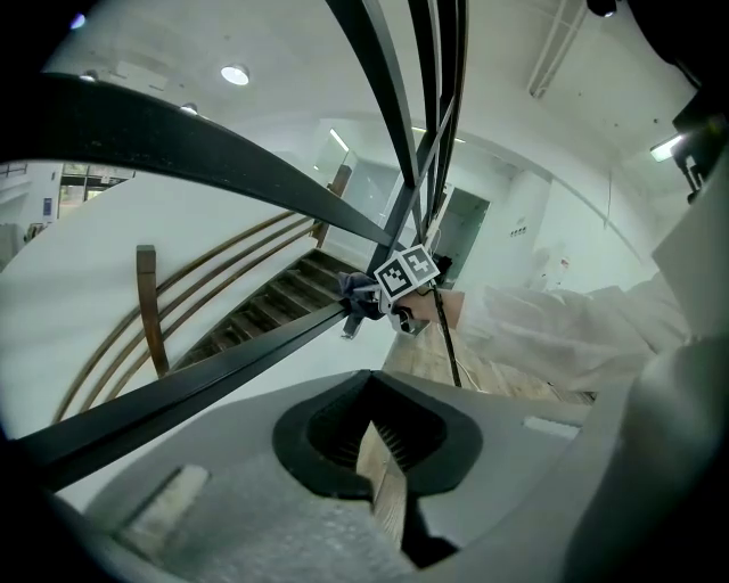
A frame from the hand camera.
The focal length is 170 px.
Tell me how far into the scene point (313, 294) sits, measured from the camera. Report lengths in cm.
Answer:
That's 186.9 centimeters.
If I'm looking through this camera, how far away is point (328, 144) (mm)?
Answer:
Close to 2921 millimeters.
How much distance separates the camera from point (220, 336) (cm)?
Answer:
133.1 centimeters, roughly.
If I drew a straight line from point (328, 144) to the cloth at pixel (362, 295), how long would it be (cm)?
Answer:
About 403.0 centimeters.
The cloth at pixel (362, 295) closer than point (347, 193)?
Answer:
Yes
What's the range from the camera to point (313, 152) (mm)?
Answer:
Maybe 2574 millimeters.
